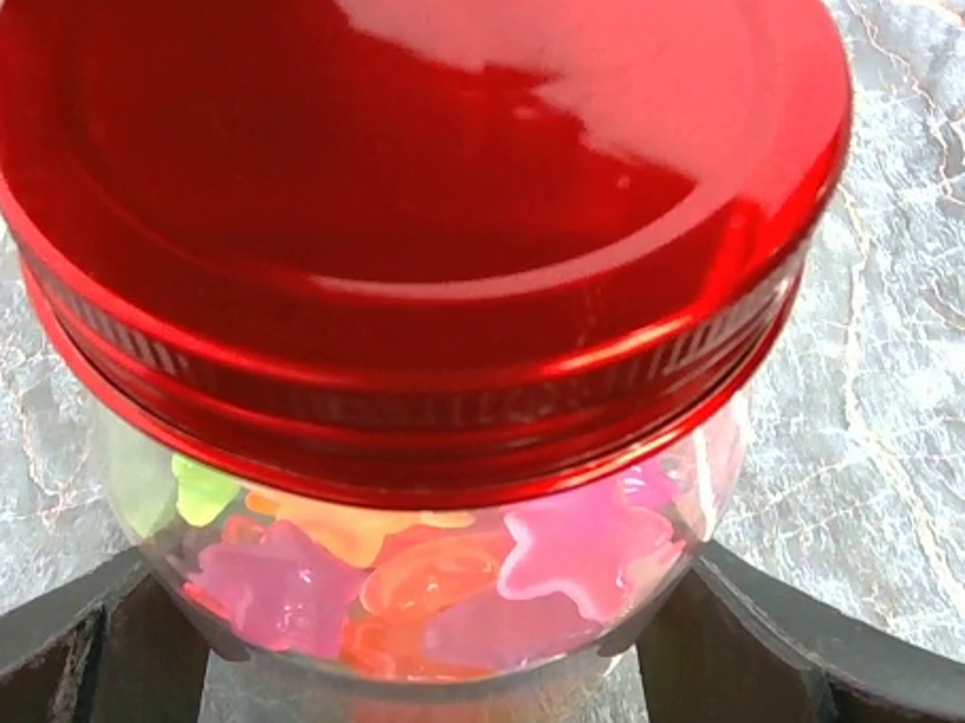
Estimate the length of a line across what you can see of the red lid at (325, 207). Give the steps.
Actual size ≈ 5.1 cm
Endpoints: (1, 207), (819, 207)
Size in the image = 819 - 1 = 818 px
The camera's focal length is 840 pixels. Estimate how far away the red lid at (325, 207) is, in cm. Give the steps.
Distance = focal length × actual size / size in the image = 840 × 5.1 / 818 = 5.2 cm
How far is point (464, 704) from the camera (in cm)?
9.1
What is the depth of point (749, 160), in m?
0.052
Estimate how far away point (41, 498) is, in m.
0.190
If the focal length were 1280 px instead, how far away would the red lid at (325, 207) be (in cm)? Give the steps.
Distance = focal length × actual size / size in the image = 1280 × 5.1 / 818 = 8.0 cm
